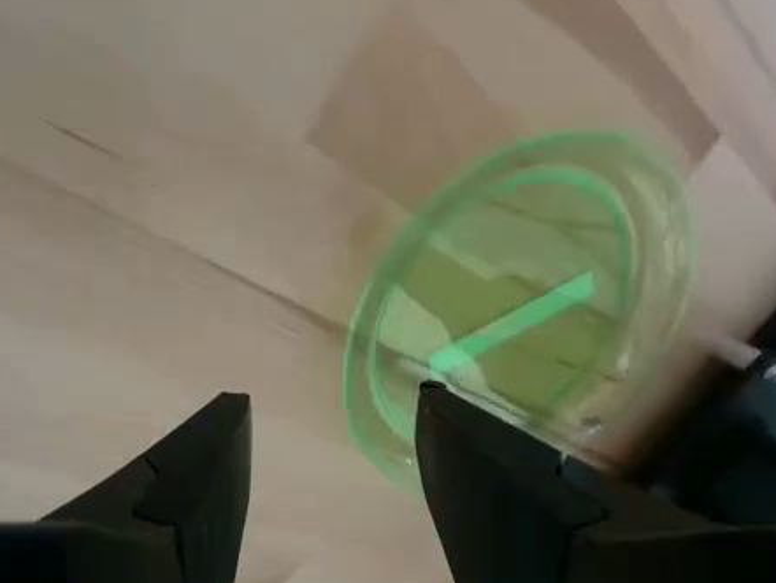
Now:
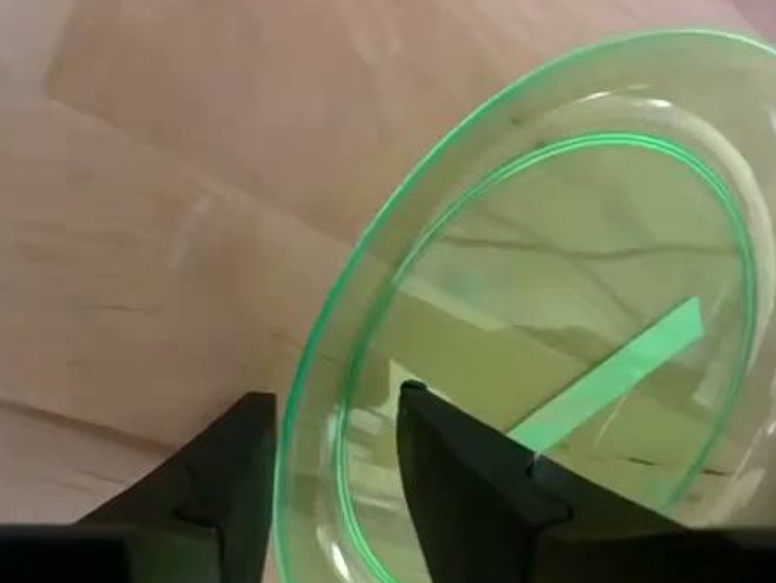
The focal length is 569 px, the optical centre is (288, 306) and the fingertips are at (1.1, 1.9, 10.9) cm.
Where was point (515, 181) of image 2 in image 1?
[513, 190]
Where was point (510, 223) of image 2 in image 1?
[509, 209]
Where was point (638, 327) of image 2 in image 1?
[564, 279]
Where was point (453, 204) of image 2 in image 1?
[473, 203]
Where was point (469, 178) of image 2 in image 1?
[488, 186]
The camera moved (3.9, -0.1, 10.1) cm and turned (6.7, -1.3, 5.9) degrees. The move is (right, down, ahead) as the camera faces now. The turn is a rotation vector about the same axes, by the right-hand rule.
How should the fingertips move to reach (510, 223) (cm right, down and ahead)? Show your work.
In image 1: (509, 209)
Lens distortion: small, but the shift is too small to rely on once the turn is undone
Depth by eye ≈ 11.4 cm
Right of the camera = (x − centre x) × depth ÷ focal length = (510 − 288) × 11.4 ÷ 569 = 4.4 cm
Down from the camera = (y − centre y) × depth ÷ focal length = (223 − 306) × 11.4 ÷ 569 = -1.7 cm
Offset = (right, down, depth) − fingertips = (4.4, -1.7, 11.4) − (1.1, 1.9, 10.9) = (3.3, -3.6, 0.5) cm
Between the fingers? no
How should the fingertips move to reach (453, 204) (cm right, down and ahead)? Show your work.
In image 1: (473, 203)
Lens distortion: small
Without the rotation = (473, 203) rotated by (-6.7, 1.3, -5.9) degrees = (476, 251)
Disparity in y = 251 − 204 = 47 px
Pixels from centre = 251 − 306 = -55 px
Depth = (focal length × move down − pixels from centre × move ahead) ÷ disparity = (569 × (-0.1) − (-55) × 10.1) ÷ 47 = (-56.9 − (-555.5)) ÷ 47 = 498.6 ÷ 47 = 10.6 cm
Right of the camera = (x − centre x) × depth ÷ focal length = (453 − 288) × 10.6 ÷ 569 = 3.1 cm
Down from the camera = (y − centre y) × depth ÷ focal length = (204 − 306) × 10.6 ÷ 569 = -1.9 cm
Offset = (right, down, depth) − fingertips = (3.1, -1.9, 10.6) − (1.1, 1.9, 10.9) = (2.0, -3.8, -0.3) cm
Between the fingers? no
